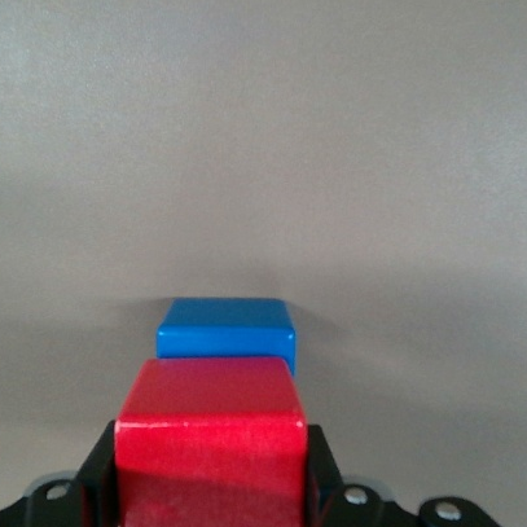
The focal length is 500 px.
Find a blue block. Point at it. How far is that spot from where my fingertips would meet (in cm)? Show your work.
Where the fingertips would meet: at (220, 451), depth ≈ 16.4 cm
Blue block: at (225, 332), depth ≈ 17.5 cm
Forward = object depth − fingertip depth = 17.5 − 16.4 = 1.1 cm
Right of the fingertips ≈ 0.1 cm
Down from the fingertips ≈ -3.8 cm
Distance = √(forward² + right² + down²) = √(1.1² + 0.1² + (-3.8)²) = 4.0 cm
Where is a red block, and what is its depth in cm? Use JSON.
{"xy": [213, 468], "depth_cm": 13.1}
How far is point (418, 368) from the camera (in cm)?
22.9
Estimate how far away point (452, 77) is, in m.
0.207
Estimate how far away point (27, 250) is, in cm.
21.3
